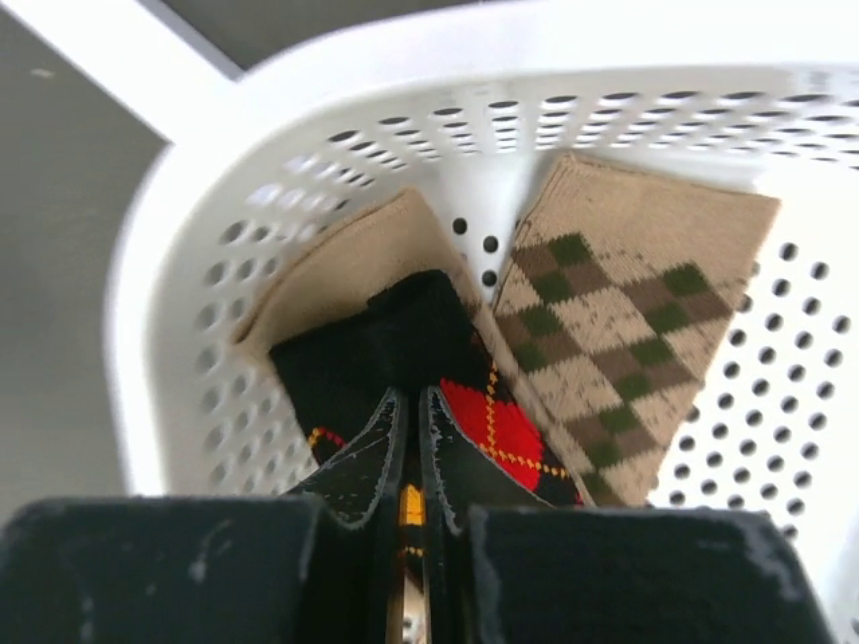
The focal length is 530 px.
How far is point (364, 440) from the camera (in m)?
0.102
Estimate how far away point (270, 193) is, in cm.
12.0
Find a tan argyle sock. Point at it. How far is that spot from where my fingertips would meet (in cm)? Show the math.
Where the fingertips would meet: at (416, 398), depth ≈ 14.9 cm
Tan argyle sock: at (624, 281), depth ≈ 17.0 cm
Forward = object depth - fingertip depth = 17.0 - 14.9 = 2.1 cm
Right of the fingertips ≈ 6.7 cm
Down from the fingertips ≈ -3.5 cm
Distance = √(forward² + right² + down²) = √(2.1² + 6.7² + (-3.5)²) = 7.8 cm
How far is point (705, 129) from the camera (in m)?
0.130
